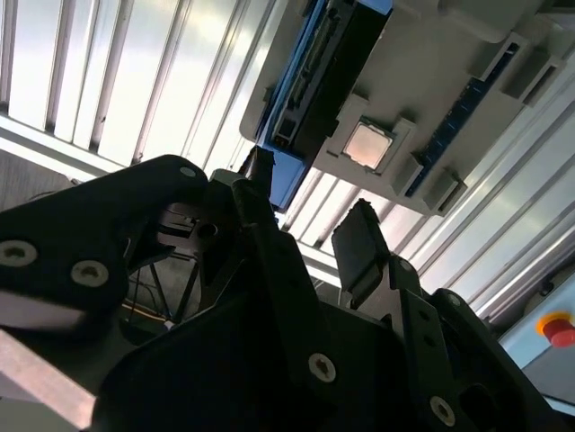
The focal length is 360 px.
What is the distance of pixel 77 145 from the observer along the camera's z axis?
13.08 inches

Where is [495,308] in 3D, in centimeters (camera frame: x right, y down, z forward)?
(25.1, 11.3, 42.4)

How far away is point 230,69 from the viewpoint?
0.29m

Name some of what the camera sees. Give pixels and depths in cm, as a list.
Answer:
- disk (337, 63): 14.3 cm

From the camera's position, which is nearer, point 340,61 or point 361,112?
point 340,61

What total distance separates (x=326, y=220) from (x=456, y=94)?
6.42 inches

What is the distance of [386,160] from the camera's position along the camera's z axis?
1.019 feet

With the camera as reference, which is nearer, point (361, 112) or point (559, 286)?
point (361, 112)

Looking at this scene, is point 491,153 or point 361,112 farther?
point 491,153

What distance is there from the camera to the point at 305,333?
0.227ft

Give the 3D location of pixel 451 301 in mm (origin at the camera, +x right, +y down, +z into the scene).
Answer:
(53, 28, 113)

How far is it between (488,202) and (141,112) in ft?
1.11

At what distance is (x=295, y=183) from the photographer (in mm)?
166

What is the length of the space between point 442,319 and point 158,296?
5.255 ft

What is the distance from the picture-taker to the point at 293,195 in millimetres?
171

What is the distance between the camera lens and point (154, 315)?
5.169ft

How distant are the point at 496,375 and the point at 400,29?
251 millimetres

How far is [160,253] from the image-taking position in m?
0.10
